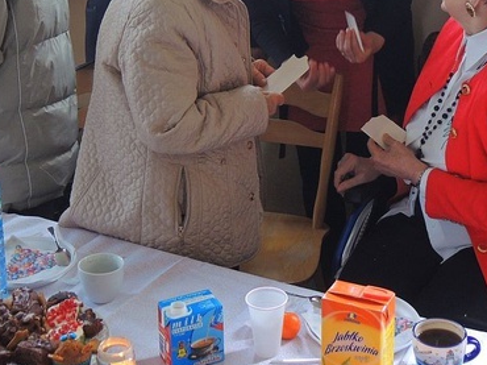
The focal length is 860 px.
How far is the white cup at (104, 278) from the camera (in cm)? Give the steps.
Edge pixels: (101, 252), (101, 305)
Physical span ~ 8.7 cm
Apparent span = 305 - 252 = 53 px
Depth = focal length * physical span / apparent span = 860 * 8.7 / 53 = 141.2 cm
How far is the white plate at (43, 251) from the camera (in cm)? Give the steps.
Edge pixels: (6, 259), (76, 259)
Physical span ~ 12.7 cm
Apparent span = 76 - 6 = 70 px
Depth = focal length * physical span / apparent span = 860 * 12.7 / 70 = 156.0 cm
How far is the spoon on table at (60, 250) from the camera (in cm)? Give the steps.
Edge pixels: (54, 225), (64, 266)
Physical span ~ 7.6 cm
Apparent span = sqrt((64 - 54)**2 + (266 - 225)**2) = 42 px
Depth = focal length * physical span / apparent span = 860 * 7.6 / 42 = 155.6 cm
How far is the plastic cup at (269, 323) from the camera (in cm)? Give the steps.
Edge pixels: (261, 286), (273, 358)
Physical span ~ 10.7 cm
Apparent span = sqrt((273 - 261)**2 + (358 - 286)**2) = 73 px
Depth = focal length * physical span / apparent span = 860 * 10.7 / 73 = 126.1 cm
